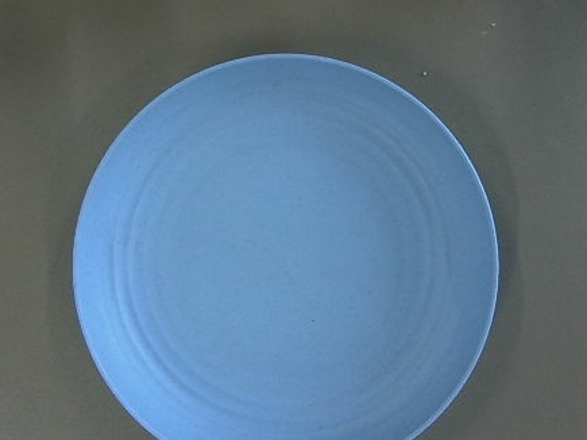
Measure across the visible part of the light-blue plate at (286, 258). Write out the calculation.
Real size ≈ 22.8 cm
Opposite edges: (74, 267), (497, 267)
Size in pixels = 497 - 74 = 423 px
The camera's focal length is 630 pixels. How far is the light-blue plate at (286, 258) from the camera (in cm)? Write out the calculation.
Depth = focal length · real size / size in pixels = 630 · 22.8 / 423 = 34.0 cm
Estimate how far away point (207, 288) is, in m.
0.354
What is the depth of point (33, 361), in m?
0.357
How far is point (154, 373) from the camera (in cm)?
34.7
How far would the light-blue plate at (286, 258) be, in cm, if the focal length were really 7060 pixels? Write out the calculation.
Depth = focal length · real size / size in pixels = 7060 · 22.8 / 423 = 380.5 cm
